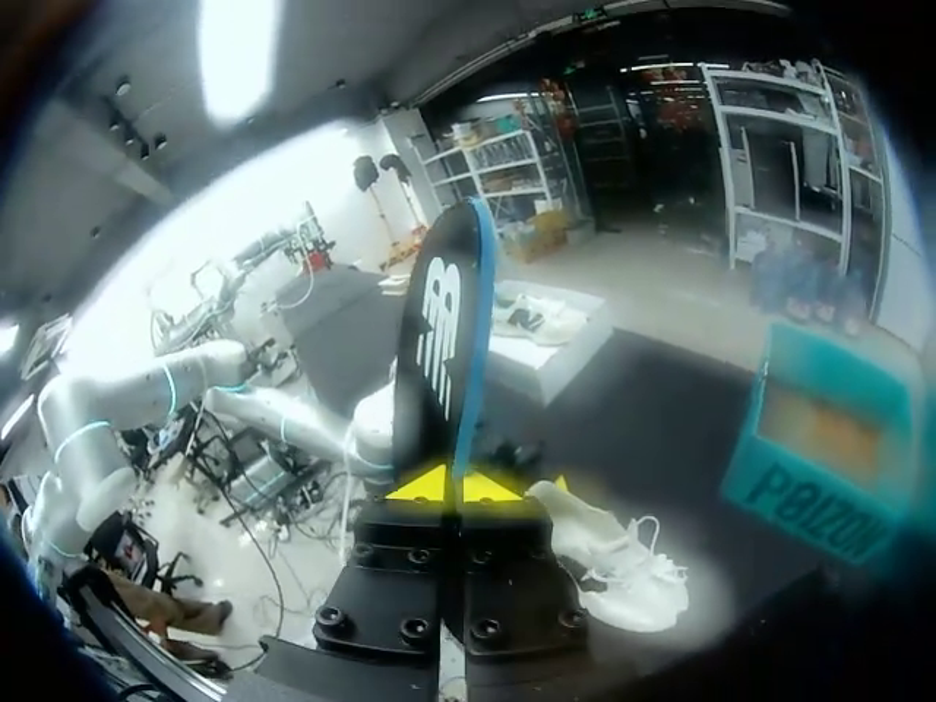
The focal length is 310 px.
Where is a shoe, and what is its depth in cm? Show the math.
Pixel: (547, 322)
Edges: (534, 340), (542, 299)
Size in the image = √((542 − 534)² + (340 − 299)²) = 42 px
Physical size ≈ 10.9 cm
Depth = focal length × physical size / size in the image = 310 × 10.9 / 42 = 80.5 cm
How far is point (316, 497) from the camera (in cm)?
156.7
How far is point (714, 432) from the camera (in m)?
0.40
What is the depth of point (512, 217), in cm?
389.8
